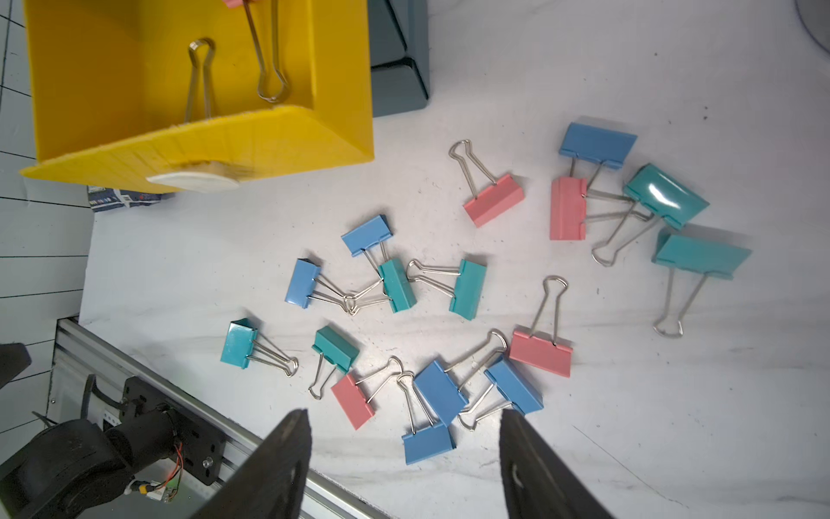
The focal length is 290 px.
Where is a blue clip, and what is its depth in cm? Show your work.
Location: (370, 233)
Edges: (347, 246), (387, 224)
Span in the image = √((387 - 347)² + (246 - 224)²) = 46 px
Actual span ≈ 5.0 cm
Depth = focal length × actual span / span in the image = 290 × 5.0 / 46 = 31.5 cm
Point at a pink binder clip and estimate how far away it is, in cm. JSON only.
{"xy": [534, 350], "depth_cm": 26.4}
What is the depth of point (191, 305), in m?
0.409
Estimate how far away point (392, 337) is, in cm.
31.8
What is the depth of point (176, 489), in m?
0.396
